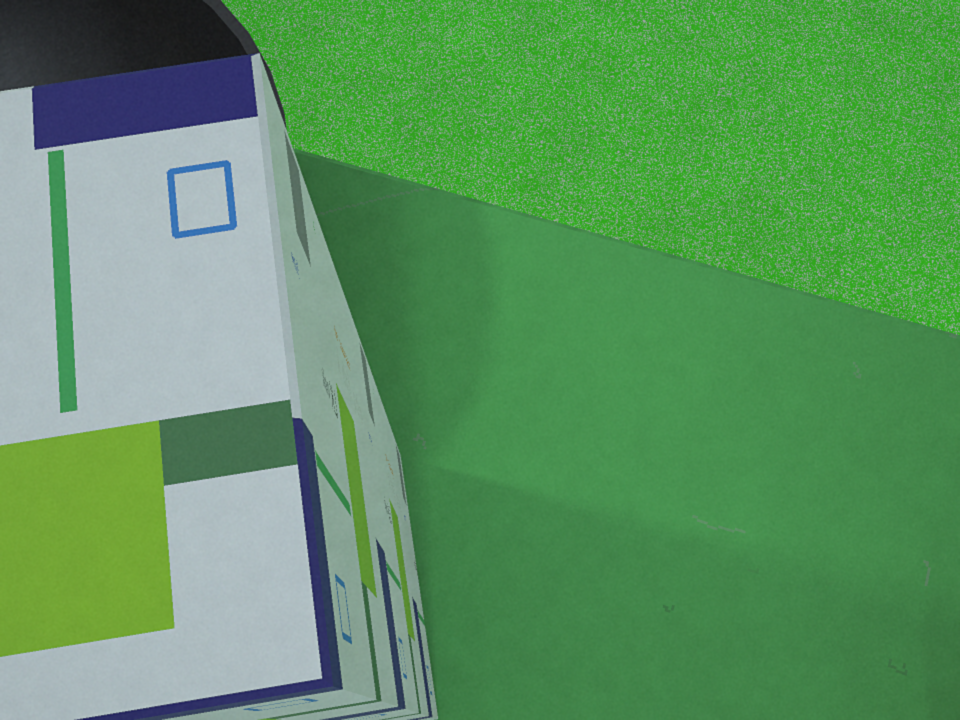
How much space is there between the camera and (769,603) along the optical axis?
28.7 cm

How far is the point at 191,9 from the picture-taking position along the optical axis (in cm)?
29.1

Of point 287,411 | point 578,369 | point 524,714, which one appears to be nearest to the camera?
point 287,411

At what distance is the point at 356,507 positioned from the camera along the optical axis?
0.153 meters

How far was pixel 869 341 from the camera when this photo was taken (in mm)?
308

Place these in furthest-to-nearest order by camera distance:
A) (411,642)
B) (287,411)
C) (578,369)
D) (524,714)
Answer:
(578,369)
(524,714)
(411,642)
(287,411)

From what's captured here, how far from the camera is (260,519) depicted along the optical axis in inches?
4.22

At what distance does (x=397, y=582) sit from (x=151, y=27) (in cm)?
17.5

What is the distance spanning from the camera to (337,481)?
0.134m

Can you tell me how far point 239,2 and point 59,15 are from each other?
3.413 feet

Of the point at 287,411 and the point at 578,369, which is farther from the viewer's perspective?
the point at 578,369

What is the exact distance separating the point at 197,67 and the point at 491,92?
115.6 cm

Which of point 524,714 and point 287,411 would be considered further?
point 524,714

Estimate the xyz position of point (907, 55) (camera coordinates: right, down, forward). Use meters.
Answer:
(0.466, -0.332, 1.255)

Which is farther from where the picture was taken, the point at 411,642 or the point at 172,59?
the point at 172,59

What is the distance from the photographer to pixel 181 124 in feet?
0.394

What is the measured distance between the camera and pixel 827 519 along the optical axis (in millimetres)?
294

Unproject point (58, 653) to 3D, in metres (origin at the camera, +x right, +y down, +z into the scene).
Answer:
(-0.038, 0.026, 0.104)

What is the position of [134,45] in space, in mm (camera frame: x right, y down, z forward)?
(-93, -85, 310)

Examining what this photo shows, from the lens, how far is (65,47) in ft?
1.031

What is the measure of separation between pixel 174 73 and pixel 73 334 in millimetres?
30

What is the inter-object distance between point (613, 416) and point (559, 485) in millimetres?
23

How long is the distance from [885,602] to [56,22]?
10.38 inches
